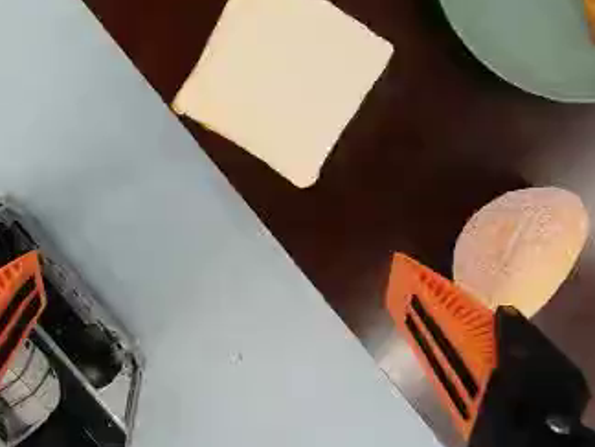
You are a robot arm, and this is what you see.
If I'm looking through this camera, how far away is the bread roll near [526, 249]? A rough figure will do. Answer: approx. 33 centimetres
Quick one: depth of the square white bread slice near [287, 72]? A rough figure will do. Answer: approx. 29 centimetres
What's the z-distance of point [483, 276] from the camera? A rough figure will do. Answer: approx. 33 centimetres
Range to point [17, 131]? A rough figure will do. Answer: approx. 90 centimetres
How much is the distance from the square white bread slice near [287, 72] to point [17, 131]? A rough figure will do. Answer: approx. 90 centimetres
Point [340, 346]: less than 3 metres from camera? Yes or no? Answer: yes
